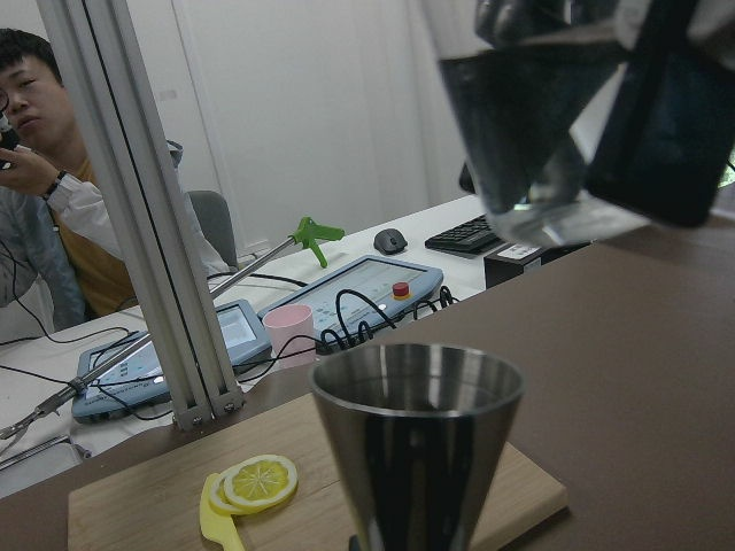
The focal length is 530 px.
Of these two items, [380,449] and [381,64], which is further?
[381,64]

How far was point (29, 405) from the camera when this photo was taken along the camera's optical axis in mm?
836

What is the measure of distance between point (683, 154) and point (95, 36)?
436mm

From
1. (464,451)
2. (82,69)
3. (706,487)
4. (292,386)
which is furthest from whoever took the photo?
(292,386)

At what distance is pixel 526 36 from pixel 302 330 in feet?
2.219

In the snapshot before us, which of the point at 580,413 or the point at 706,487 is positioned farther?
the point at 580,413

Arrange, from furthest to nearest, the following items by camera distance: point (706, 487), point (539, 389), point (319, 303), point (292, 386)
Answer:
point (319, 303) → point (292, 386) → point (539, 389) → point (706, 487)

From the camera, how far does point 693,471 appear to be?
1.287ft

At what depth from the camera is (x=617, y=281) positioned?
69.3cm

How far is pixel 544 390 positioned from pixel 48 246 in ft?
3.619

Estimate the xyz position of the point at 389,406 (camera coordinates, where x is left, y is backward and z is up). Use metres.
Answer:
(-0.007, -0.171, -0.041)

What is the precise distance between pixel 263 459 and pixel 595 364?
33.3 cm

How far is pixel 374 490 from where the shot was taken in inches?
5.03

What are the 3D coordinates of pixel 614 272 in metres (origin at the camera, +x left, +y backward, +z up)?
(-0.332, -0.719, 0.008)

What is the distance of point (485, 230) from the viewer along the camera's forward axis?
1184mm

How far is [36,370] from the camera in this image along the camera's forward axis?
95.4 cm

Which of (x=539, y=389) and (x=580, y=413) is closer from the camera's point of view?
(x=580, y=413)

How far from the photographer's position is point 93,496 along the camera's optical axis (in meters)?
0.442

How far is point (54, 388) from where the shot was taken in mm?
878

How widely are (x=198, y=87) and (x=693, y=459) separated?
2.336 metres

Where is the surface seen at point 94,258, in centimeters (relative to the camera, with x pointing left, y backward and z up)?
(60.7, -118.6, 4.4)

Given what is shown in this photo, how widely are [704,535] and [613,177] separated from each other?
1.109 feet

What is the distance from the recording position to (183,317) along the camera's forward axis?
0.505 meters
